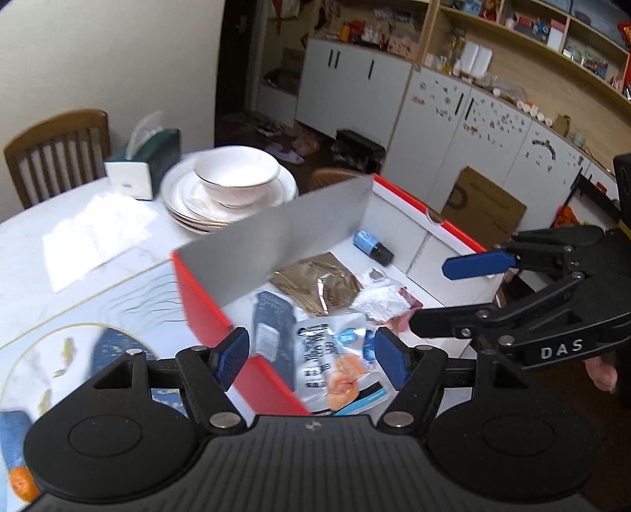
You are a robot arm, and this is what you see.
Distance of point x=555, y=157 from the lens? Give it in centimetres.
Somewhere near 113.0 cm.
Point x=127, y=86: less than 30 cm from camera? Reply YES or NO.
NO.
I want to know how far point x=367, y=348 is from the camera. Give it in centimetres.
Approximately 25.7 cm.
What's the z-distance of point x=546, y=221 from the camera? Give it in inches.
It's 51.3 in away.
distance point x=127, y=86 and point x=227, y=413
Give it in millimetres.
That's roughly 1243 mm.
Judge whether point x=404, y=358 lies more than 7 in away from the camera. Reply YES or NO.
NO.
